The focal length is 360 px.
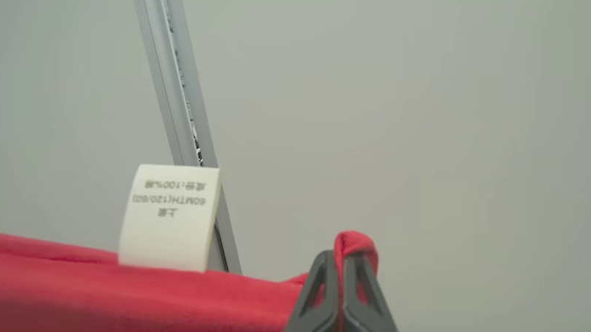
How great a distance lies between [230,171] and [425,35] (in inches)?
15.01

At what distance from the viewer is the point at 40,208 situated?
69.2 centimetres

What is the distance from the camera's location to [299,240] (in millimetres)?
646

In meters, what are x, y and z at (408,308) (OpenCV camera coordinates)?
(0.192, 0.241, 0.577)

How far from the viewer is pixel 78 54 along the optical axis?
647mm

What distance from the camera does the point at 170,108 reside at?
0.593 m

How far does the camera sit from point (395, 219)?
57.1 cm

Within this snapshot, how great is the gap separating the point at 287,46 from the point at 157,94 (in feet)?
0.681

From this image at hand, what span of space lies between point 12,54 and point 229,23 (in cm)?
37.7

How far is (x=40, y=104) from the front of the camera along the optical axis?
0.680 meters

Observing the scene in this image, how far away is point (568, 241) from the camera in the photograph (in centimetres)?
47.1

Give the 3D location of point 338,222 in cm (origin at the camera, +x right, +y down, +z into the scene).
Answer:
(7.3, 9.6, 61.0)

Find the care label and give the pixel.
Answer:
[171,218]

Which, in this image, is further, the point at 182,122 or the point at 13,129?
the point at 13,129

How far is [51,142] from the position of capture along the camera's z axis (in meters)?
0.677

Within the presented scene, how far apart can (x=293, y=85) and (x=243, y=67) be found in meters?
0.086

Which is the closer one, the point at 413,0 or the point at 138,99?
the point at 413,0

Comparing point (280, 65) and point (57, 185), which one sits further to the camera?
point (57, 185)
